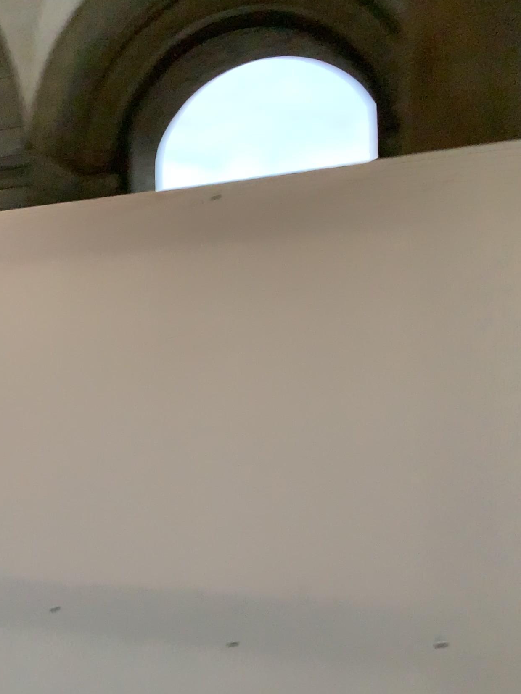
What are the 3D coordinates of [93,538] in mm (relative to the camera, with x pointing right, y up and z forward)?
(-427, -492, 1701)

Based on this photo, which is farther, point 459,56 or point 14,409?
point 14,409

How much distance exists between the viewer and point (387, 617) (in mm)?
1452

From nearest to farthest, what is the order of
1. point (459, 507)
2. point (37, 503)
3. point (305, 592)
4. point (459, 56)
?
point (459, 507)
point (305, 592)
point (459, 56)
point (37, 503)

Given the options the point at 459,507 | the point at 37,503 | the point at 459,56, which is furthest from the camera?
the point at 37,503

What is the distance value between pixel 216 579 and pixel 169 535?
0.16 meters

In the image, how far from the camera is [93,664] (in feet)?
5.52

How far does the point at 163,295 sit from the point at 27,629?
37.9 inches

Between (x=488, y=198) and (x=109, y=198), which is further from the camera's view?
(x=109, y=198)

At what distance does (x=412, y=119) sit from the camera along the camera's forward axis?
176cm

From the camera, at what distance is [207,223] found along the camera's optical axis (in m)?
1.63

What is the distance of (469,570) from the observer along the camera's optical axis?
1.40 meters

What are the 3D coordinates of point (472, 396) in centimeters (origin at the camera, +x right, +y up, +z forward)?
(44, -10, 141)

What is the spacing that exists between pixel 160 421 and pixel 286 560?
449mm

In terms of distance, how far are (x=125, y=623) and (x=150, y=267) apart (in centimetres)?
90

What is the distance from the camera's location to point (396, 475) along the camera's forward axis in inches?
57.4

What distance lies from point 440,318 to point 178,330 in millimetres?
619

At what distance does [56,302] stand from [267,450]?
70 centimetres

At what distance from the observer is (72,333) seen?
174 cm

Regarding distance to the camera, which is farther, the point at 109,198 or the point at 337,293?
the point at 109,198

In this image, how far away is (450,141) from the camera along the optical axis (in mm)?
1641

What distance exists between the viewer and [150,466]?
165 centimetres

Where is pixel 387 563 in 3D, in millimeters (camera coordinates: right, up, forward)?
(275, -472, 1456)
